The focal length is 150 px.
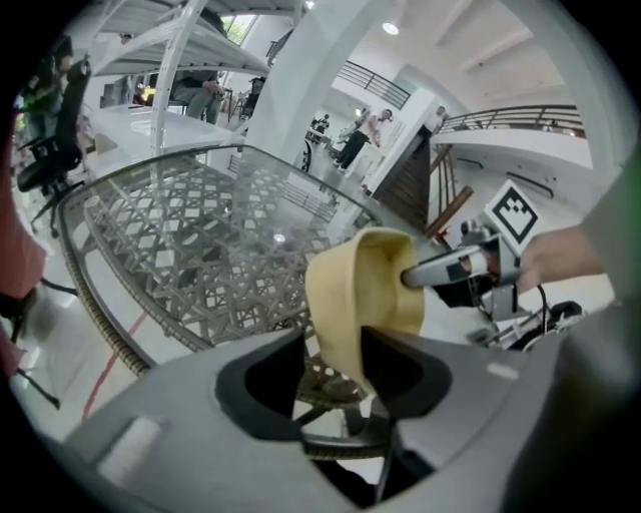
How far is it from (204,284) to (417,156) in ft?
15.335

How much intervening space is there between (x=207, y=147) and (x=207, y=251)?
0.410 meters

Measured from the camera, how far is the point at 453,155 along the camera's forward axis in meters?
3.134

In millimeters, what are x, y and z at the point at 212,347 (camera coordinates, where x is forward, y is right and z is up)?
(104, -102, -83)

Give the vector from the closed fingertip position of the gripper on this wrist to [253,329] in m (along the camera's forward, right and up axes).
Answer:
(0.025, -0.081, -0.021)

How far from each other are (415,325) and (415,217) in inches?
122.11

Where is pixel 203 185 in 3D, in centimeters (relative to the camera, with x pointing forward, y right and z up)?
(23.3, -24.1, 13.6)

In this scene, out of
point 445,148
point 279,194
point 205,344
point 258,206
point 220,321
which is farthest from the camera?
point 445,148

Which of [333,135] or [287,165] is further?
[333,135]

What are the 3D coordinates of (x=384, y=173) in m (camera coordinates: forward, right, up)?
(2.275, 0.957, 1.365)

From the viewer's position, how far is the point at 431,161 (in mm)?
3363

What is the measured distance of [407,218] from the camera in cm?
262.2

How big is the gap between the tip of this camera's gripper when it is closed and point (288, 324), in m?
0.073

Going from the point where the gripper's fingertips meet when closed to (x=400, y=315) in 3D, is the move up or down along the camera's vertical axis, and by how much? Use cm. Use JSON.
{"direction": "down", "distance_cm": 2.9}

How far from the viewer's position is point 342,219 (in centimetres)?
40.4

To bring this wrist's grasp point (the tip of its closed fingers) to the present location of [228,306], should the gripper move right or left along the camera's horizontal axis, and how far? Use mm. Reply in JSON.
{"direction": "left", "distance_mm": 110}

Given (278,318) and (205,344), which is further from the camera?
(278,318)

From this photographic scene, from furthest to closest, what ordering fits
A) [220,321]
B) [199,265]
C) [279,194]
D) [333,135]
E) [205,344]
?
[333,135], [279,194], [199,265], [220,321], [205,344]

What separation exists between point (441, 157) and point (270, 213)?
15.975 feet

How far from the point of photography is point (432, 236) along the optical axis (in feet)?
8.944

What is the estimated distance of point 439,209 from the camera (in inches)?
102.82

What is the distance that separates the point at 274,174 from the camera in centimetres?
40.7

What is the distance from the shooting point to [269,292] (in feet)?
0.569

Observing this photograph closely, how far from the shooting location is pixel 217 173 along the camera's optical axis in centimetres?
27.9

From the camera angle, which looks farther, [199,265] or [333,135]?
[333,135]

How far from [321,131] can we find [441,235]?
17.202ft

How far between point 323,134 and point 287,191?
5.830m
